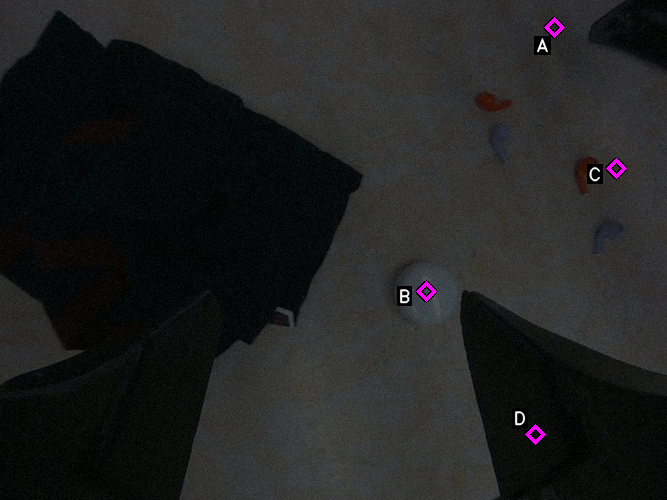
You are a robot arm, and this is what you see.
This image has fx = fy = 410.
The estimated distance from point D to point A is 40.1 centimeters.
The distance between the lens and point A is 36.8 centimeters.
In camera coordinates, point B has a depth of 30.6 centimeters.
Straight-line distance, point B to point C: 22.1 centimeters.
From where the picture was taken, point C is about 36.5 centimeters away.
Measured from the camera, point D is 8.9 centimeters away.
